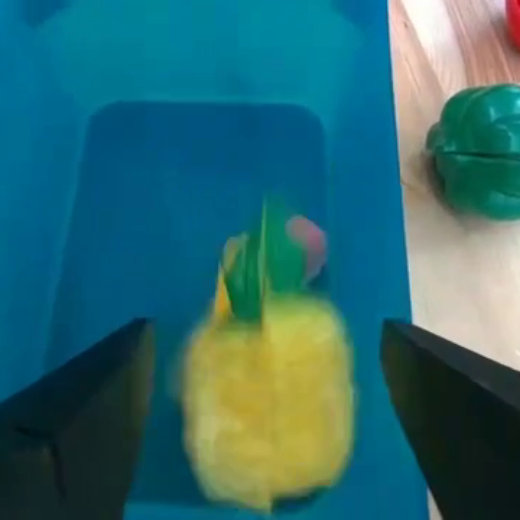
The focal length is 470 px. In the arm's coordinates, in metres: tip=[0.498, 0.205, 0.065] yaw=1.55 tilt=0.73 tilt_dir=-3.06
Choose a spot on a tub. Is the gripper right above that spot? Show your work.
Tub: pixel (67, 217)
Spot straight below the gripper: (281, 343)
Error right in the image ≈ -0.086 m
Error up in the image ≈ 0.064 m
Image right, in the arm's axes = (cos(yaw), sin(yaw)) = (cos(1.55), sin(1.55)) = (0.021, 1.000)
Image up, in the arm's axes = (-sin(yaw), cos(yaw)) = (-1.000, 0.021)
Move = error right * image right + error up * image up = -0.086 * (0.021, 1.000) + 0.064 * (-1.000, 0.021) = (-0.066, -0.085) m
Goal = tip + move = (0.498, 0.205) + (-0.066, -0.085) = (0.432, 0.120) m
Length of the move = sqrt((-0.066)^2 + (-0.085)^2) = 0.108 m
Lined up (within 0.02 m)? 0.108 >= 0.02, so no
